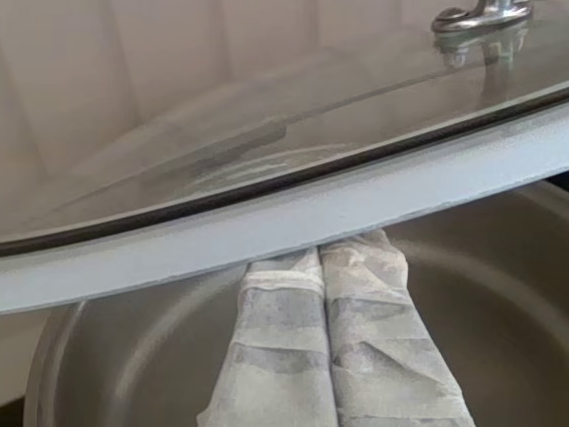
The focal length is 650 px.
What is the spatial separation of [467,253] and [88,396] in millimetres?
258

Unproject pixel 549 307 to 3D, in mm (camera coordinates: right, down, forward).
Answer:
(163, 58, 401)

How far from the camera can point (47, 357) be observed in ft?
1.018

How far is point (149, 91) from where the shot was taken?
481 millimetres

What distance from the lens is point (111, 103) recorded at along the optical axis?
1.549 feet

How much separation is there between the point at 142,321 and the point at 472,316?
21.5 centimetres

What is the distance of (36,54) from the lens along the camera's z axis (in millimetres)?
430

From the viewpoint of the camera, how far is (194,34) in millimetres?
476

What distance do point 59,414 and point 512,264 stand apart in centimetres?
28.6

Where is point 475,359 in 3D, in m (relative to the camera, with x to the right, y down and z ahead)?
(0.121, 0.093, 0.413)

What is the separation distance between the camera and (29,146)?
459mm

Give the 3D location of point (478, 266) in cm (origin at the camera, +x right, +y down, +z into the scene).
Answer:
(12.8, 3.5, 43.5)

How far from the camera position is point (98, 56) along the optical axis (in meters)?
0.450

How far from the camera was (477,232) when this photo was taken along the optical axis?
42.5 cm

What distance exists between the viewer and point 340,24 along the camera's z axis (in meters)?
0.528

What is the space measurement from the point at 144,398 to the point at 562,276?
26.0 cm
